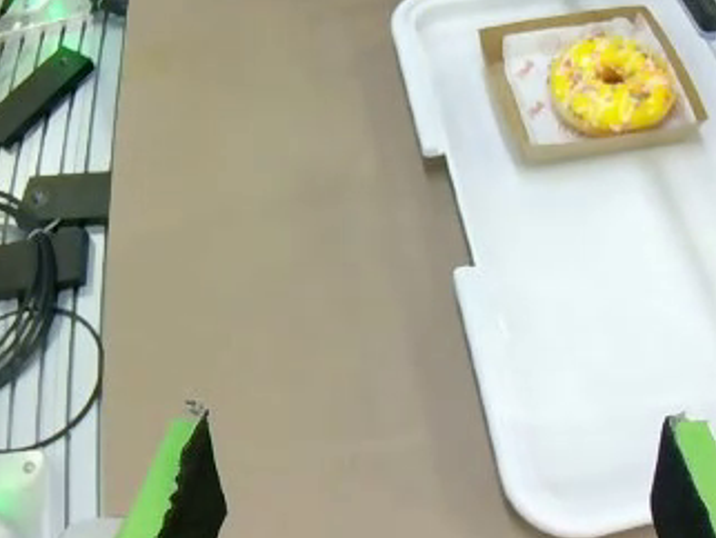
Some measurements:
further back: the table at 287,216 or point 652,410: The table at 287,216
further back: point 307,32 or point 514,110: Point 307,32
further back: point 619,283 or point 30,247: Point 30,247
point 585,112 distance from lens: 21.8 inches
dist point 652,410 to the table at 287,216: 11.2 inches
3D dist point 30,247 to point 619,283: 22.0 inches
